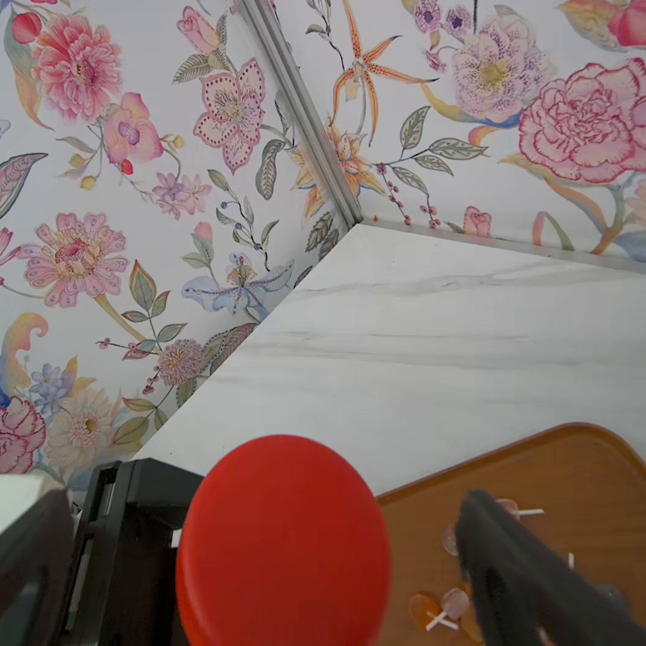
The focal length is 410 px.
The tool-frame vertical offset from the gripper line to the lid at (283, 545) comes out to 2.6 centimetres down.
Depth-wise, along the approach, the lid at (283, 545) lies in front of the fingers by 1.2 centimetres.
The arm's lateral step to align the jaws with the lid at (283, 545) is 0.4 centimetres to the right.
